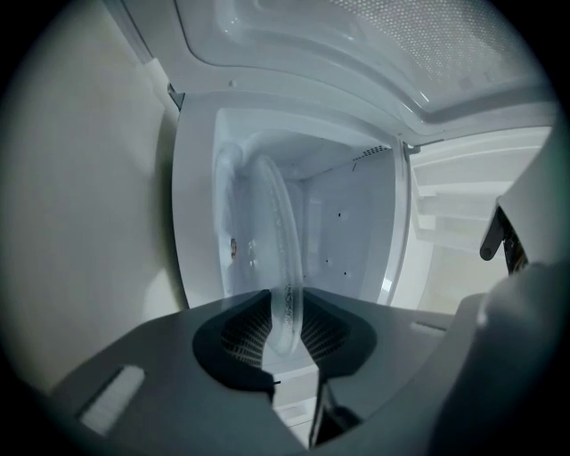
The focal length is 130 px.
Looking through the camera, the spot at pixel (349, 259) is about 21.4 cm away.
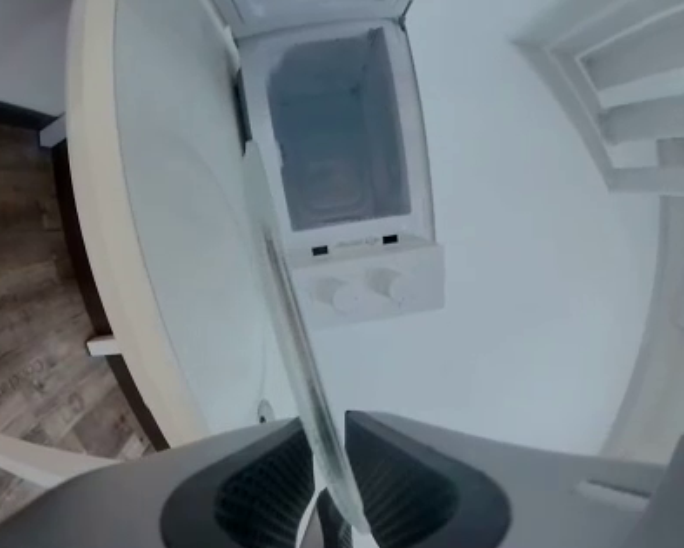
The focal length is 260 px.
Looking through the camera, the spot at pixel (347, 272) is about 34.8 cm away.
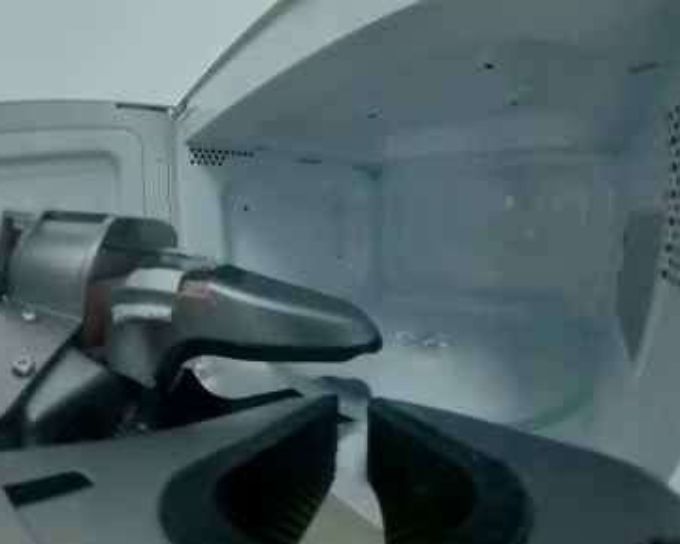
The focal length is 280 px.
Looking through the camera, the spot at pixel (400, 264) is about 38.2 cm away.
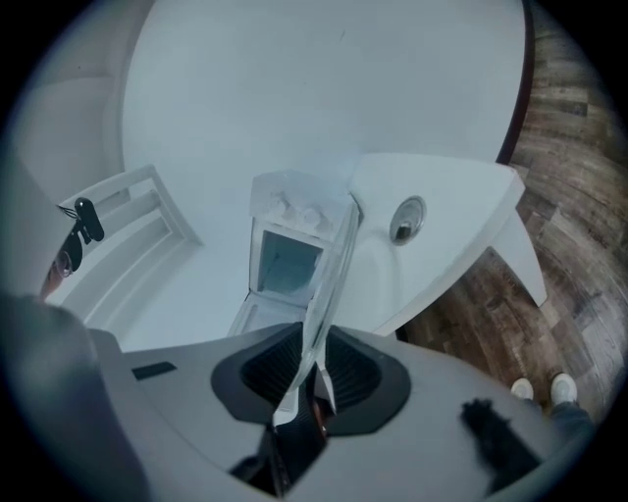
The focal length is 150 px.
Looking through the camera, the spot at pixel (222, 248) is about 90.6 cm away.
